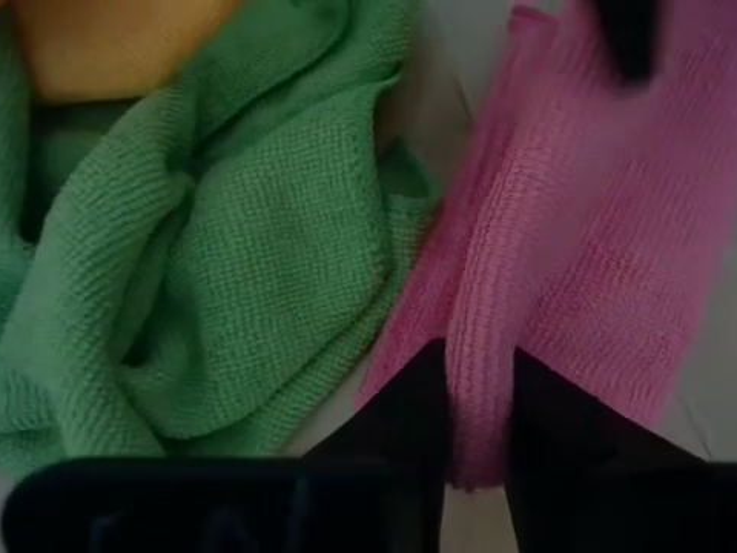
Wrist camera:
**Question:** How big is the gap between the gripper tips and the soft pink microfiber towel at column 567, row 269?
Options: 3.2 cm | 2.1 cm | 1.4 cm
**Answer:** 3.2 cm

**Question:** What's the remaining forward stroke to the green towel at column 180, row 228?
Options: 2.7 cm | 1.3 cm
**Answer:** 2.7 cm

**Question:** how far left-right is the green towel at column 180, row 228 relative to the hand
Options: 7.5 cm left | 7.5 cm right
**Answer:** 7.5 cm left

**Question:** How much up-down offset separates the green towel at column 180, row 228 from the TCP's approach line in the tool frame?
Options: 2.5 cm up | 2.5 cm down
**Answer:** 2.5 cm up

